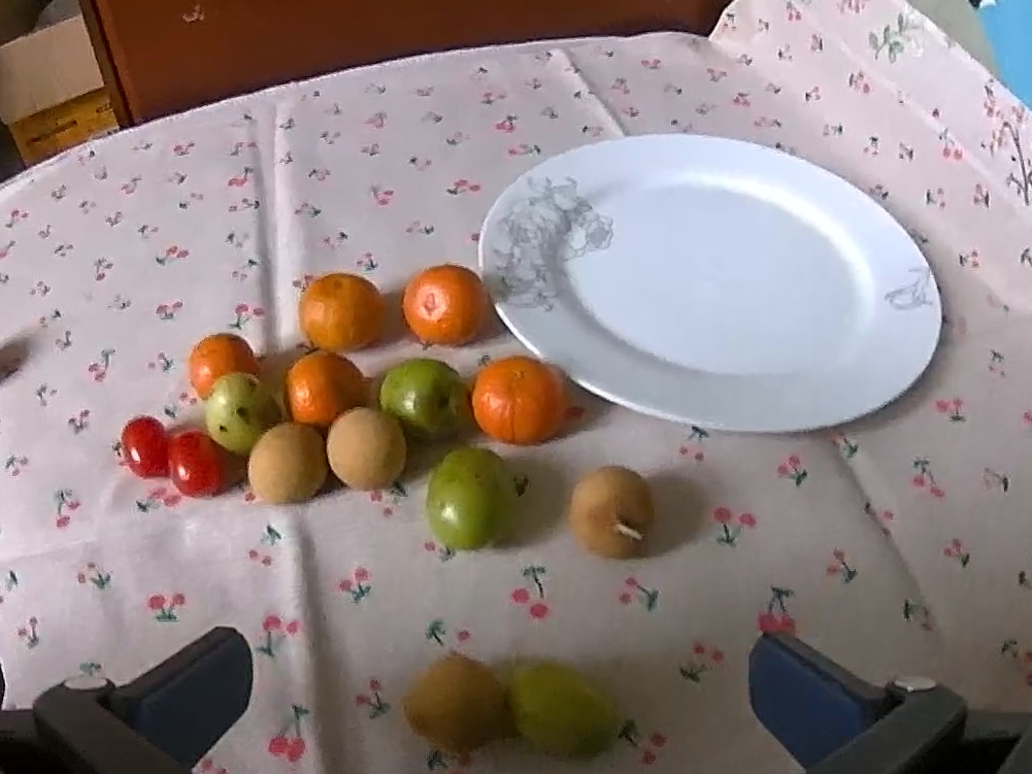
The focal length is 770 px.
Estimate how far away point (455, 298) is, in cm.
29.4
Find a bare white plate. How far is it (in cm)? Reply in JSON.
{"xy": [716, 277], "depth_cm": 32.6}
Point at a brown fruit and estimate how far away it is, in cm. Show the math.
Position in the image: (453, 702)
Edge pixels: (411, 727), (504, 683)
Size in the image = √((504 - 411)² + (727 - 683)²) = 103 px
True size ≈ 2.8 cm
Depth = focal length × true size / size in the image = 770 × 2.8 / 103 = 20.9 cm
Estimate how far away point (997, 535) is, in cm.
24.0
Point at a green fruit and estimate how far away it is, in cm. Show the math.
Position in the image: (562, 710)
Edge pixels: (511, 714), (615, 706)
Size in the image = √((615 - 511)² + (714 - 706)²) = 104 px
True size ≈ 2.8 cm
Depth = focal length × true size / size in the image = 770 × 2.8 / 104 = 20.7 cm
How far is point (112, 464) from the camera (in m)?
0.283
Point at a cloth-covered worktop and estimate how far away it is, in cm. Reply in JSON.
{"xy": [1025, 484], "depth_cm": 25.2}
